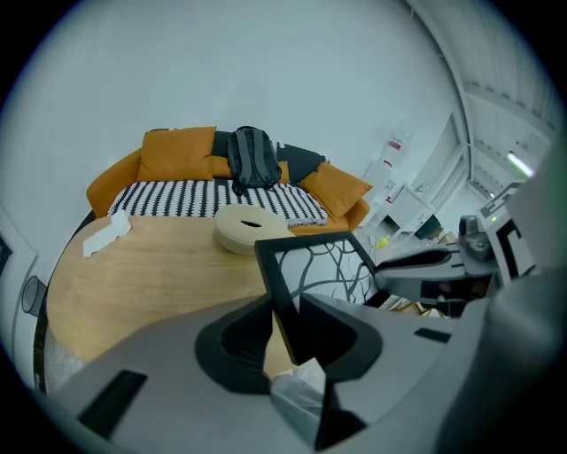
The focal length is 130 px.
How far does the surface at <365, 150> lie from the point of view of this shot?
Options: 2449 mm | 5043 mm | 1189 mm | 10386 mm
1189 mm

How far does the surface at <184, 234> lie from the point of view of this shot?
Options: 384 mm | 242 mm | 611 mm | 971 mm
384 mm

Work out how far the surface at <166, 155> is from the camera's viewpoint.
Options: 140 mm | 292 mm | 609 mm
609 mm

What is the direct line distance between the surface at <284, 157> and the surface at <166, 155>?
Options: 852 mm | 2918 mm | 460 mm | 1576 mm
852 mm

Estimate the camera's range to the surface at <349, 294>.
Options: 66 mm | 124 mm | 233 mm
124 mm

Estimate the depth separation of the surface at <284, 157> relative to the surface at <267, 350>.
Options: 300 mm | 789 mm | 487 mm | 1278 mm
789 mm

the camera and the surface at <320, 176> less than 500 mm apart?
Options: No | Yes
No

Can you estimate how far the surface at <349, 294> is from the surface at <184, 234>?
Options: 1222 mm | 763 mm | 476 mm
476 mm

